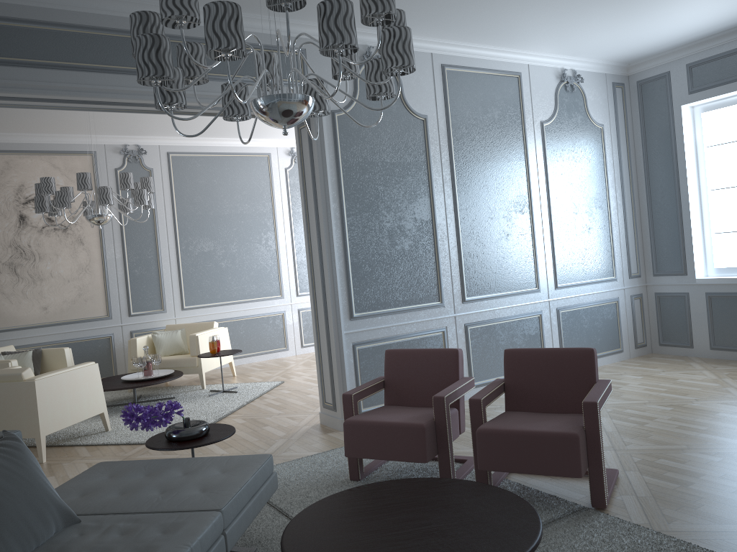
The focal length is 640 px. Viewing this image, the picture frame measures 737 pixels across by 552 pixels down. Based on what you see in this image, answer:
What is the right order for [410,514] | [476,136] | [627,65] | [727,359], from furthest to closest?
1. [627,65]
2. [727,359]
3. [476,136]
4. [410,514]

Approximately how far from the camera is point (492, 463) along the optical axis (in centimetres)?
278

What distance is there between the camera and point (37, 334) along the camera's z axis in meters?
6.60

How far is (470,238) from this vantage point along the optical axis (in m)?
4.96

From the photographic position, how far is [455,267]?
488 centimetres

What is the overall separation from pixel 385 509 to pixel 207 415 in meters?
3.14

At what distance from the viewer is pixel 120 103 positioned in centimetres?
372

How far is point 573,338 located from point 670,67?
2.59 meters

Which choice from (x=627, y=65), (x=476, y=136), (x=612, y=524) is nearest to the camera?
(x=612, y=524)

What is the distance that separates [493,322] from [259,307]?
3679 millimetres

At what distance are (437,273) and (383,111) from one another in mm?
1249

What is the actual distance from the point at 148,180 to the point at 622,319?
4507 millimetres

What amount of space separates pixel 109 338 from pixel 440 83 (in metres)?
4.54

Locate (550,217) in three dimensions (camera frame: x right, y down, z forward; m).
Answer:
(1.55, -0.40, 5.44)

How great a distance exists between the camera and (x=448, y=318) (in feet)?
15.8

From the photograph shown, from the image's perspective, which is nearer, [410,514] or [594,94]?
[410,514]

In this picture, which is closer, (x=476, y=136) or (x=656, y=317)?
(x=476, y=136)

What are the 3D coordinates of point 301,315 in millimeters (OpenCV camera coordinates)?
(-855, 647, 8196)

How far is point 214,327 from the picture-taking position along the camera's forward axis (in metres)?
6.87

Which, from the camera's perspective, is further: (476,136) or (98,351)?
(98,351)

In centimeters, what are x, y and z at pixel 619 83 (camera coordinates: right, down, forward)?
(236, -170, 600)

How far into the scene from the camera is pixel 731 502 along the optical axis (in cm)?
267

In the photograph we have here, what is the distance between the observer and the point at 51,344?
6661 millimetres
